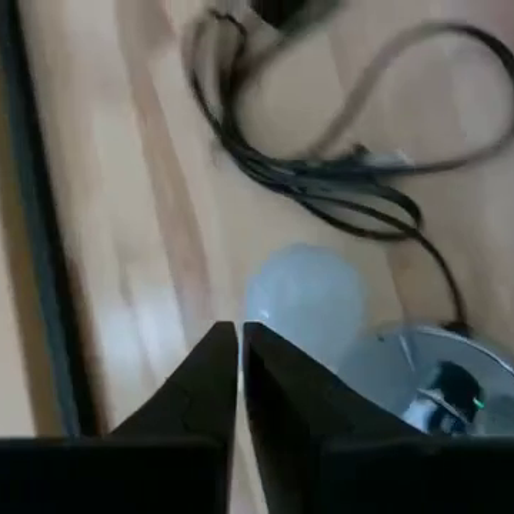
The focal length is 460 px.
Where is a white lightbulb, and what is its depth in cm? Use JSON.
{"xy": [304, 293], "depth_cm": 24.7}
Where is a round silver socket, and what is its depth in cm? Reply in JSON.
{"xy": [436, 394], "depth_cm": 20.1}
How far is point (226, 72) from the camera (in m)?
0.272
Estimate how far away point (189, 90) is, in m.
0.290
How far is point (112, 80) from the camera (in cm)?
33.1
